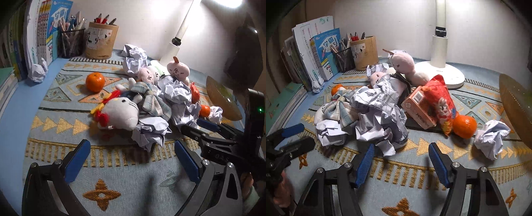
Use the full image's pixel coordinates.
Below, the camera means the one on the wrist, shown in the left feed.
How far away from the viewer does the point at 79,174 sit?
0.308 ft

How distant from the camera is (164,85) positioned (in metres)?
0.197

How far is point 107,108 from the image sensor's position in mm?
126

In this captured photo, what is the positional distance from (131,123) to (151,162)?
6.8 cm

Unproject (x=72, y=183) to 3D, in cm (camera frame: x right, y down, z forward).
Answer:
(-7.1, 8.7, 8.3)

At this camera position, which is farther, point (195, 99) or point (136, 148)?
point (195, 99)

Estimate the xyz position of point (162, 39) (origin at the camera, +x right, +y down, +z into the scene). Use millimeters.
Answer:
(128, -292, 331)

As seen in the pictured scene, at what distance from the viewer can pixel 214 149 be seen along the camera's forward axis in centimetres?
8.8

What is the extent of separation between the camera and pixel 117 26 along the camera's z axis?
22.3 cm

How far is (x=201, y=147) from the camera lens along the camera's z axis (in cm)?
10.9

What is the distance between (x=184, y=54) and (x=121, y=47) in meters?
0.300

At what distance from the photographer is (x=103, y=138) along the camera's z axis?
13.6 cm

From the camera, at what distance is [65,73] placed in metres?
0.200

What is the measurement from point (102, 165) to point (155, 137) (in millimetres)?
75

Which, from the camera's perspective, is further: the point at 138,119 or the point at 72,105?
the point at 72,105

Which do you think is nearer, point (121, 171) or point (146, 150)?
point (121, 171)

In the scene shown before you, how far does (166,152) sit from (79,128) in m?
0.139
